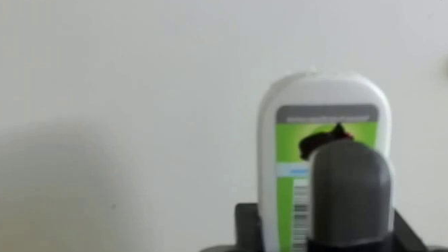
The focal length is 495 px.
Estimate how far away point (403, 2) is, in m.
0.204
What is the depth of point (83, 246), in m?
0.235
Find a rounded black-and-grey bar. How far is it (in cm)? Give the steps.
Pixel: (349, 201)
Edge pixels: (308, 237), (391, 241)
Size in pixels = sqrt((391 - 308)^2 + (241 - 237)^2) = 83 px
True size: about 2.1 cm
Depth = focal length * true size / size in pixels = 495 * 2.1 / 83 = 12.5 cm
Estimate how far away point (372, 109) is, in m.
0.137
